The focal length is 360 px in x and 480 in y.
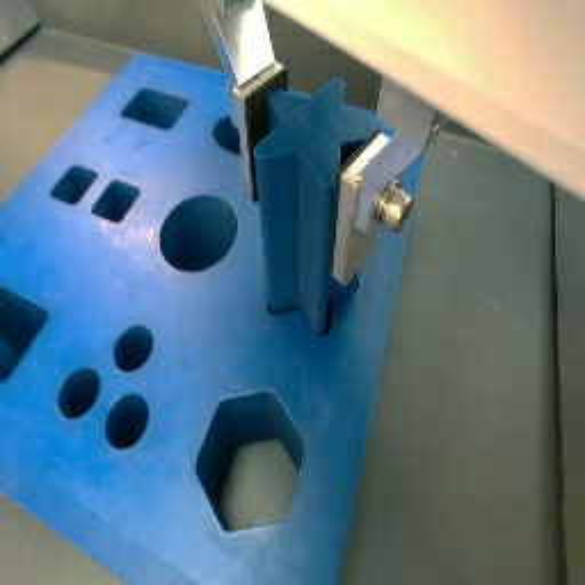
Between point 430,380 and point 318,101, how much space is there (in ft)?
0.478

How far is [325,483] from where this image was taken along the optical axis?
0.140 m

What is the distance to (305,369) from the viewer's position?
0.532ft

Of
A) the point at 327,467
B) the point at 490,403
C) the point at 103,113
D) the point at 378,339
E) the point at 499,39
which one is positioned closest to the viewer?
the point at 499,39

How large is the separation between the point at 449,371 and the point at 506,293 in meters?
0.066

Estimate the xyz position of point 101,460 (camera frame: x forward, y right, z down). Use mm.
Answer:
(147, -76, 52)

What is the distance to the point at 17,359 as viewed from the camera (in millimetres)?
184

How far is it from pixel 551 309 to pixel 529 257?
1.32 inches

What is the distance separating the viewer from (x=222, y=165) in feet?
0.735

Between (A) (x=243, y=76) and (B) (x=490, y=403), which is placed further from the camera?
(B) (x=490, y=403)

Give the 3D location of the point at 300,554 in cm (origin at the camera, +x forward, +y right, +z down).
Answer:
(12.9, 0.5, 7.2)

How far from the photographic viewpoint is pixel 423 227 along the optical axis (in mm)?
267

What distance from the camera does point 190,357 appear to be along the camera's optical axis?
0.546 feet

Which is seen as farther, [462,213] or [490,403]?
[462,213]

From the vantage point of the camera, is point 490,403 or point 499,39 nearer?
point 499,39

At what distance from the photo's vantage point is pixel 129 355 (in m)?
0.179

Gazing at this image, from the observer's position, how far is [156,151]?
0.231 meters

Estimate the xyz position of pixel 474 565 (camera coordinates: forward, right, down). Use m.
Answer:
(0.171, 0.091, 0.099)

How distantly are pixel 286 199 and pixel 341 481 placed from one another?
0.277 feet

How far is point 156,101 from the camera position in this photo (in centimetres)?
26.7

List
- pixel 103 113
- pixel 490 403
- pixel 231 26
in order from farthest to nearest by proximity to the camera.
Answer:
pixel 103 113
pixel 490 403
pixel 231 26

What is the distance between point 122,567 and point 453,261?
236 millimetres

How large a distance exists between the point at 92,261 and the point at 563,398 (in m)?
0.267
